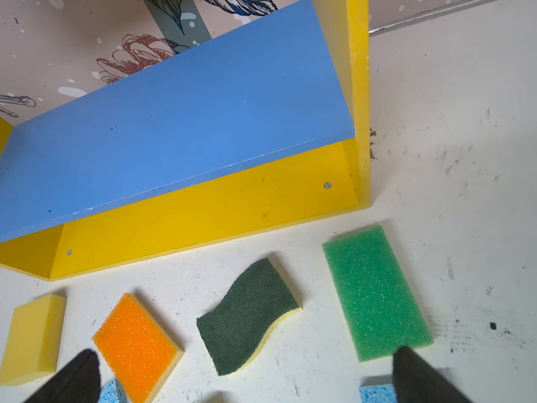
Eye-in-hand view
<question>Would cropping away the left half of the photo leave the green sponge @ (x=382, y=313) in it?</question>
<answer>yes</answer>
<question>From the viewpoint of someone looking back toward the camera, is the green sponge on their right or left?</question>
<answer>left</answer>
